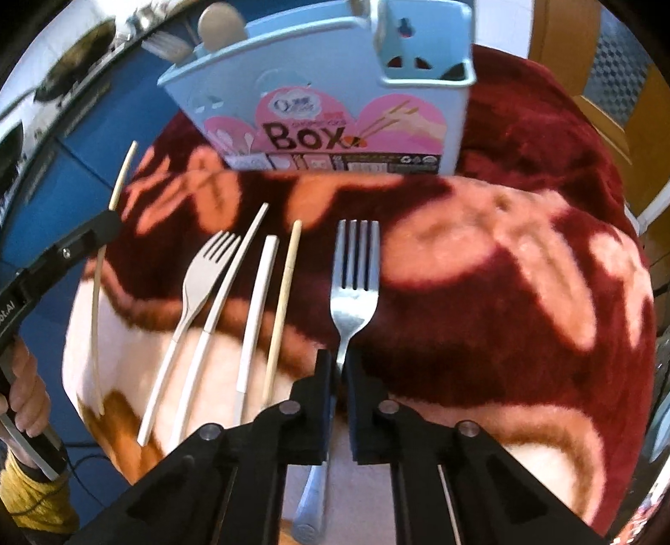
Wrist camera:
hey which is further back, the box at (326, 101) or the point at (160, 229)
point at (160, 229)
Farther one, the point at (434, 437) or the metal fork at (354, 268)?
metal fork at (354, 268)
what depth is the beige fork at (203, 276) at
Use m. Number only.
0.150
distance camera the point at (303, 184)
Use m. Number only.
0.171
